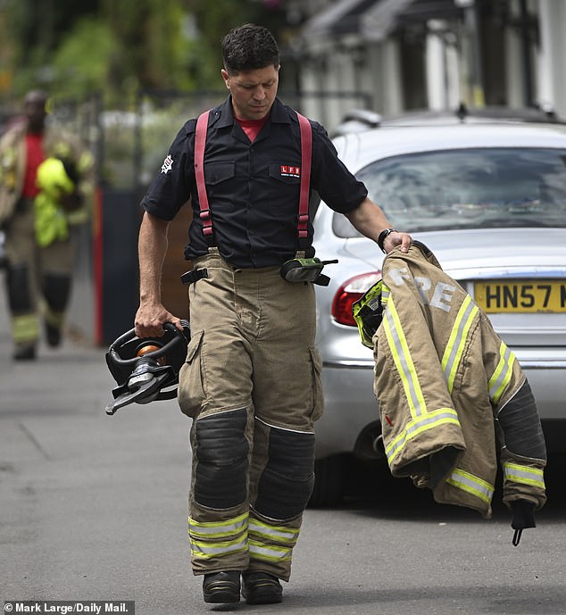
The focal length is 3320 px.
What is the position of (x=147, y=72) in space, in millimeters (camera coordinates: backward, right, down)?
(-72500, -2955, -5130)

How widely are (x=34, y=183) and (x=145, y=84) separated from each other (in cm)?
4708

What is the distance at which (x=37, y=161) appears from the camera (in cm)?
2627

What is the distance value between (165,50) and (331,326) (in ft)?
188

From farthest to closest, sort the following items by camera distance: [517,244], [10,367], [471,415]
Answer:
1. [10,367]
2. [517,244]
3. [471,415]

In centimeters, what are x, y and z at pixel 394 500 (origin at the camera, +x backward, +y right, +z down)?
(-1459, 49, 85)

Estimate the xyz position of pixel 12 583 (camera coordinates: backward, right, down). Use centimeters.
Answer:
(-1159, -94, 96)

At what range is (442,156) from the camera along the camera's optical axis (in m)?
15.0

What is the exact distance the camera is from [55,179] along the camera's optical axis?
85.1 ft

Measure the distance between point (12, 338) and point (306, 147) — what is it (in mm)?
17954

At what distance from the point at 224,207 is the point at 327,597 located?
52.8 inches

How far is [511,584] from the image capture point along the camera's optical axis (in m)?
11.2

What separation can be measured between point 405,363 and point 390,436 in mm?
238

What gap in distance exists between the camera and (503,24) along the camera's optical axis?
3459 centimetres

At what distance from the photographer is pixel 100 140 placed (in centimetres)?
2725

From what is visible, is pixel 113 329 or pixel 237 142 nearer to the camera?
pixel 237 142

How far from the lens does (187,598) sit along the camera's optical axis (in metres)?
11.1

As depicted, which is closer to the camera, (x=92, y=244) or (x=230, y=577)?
(x=230, y=577)

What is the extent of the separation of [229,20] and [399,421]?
49.2 m

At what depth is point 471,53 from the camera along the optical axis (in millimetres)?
32781

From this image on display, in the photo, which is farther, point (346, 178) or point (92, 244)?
point (92, 244)

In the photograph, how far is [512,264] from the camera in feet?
42.2

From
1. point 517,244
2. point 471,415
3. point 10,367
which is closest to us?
point 471,415
